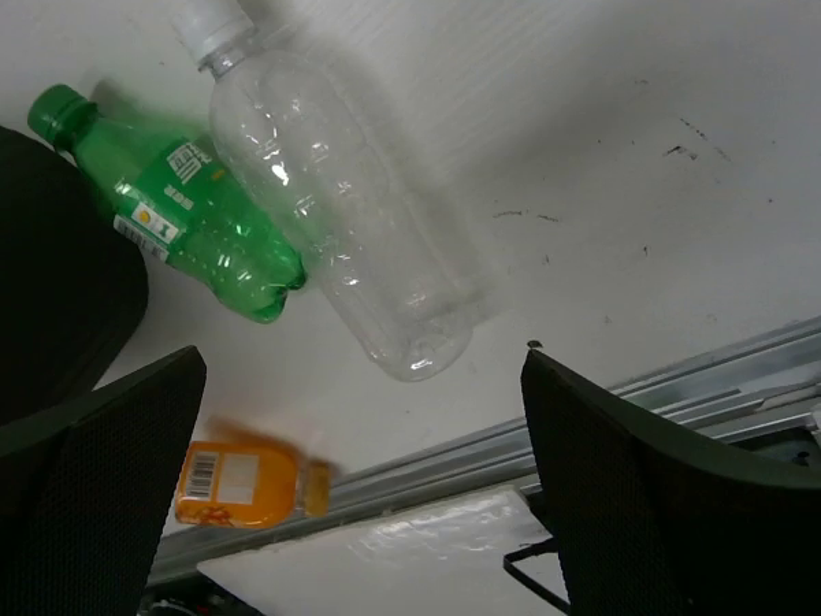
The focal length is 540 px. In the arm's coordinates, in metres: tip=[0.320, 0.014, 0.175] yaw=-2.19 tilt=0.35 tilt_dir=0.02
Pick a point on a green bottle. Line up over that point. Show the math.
Green bottle: pixel (174, 201)
Spot straight below the gripper: (438, 153)
Gap right in the image: about -0.123 m
Gap up in the image: about -0.015 m
Image right, in the arm's axes = (cos(yaw), sin(yaw)) = (cos(-2.19), sin(-2.19)) = (-0.580, -0.814)
Image up, in the arm's axes = (-sin(yaw), cos(yaw)) = (0.814, -0.580)
Move = gap right * image right + gap up * image up = -0.123 * (-0.580, -0.814) + (-0.015) * (0.814, -0.580) = (0.059, 0.109) m
Goal = tip + move = (0.320, 0.014) + (0.059, 0.109) = (0.379, 0.123) m
Distance to move = sqrt(0.059^2 + 0.109^2) = 0.124 m
Already lined up (within 0.02 m)? 0.124 >= 0.02, so no
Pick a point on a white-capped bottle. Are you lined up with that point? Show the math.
White-capped bottle: pixel (290, 140)
Spot straight below the gripper: (438, 153)
Gap right in the image: about -0.061 m
Gap up in the image: about 0.019 m
Image right, in the arm's axes = (cos(yaw), sin(yaw)) = (cos(-2.19), sin(-2.19)) = (-0.580, -0.814)
Image up, in the arm's axes = (-sin(yaw), cos(yaw)) = (0.814, -0.580)
Move = gap right * image right + gap up * image up = -0.061 * (-0.580, -0.814) + 0.019 * (0.814, -0.580) = (0.051, 0.039) m
Goal = tip + move = (0.320, 0.014) + (0.051, 0.039) = (0.371, 0.053) m
Distance to move = sqrt(0.051^2 + 0.039^2) = 0.064 m
Lined up (within 0.02 m)? 0.064 >= 0.02, so no
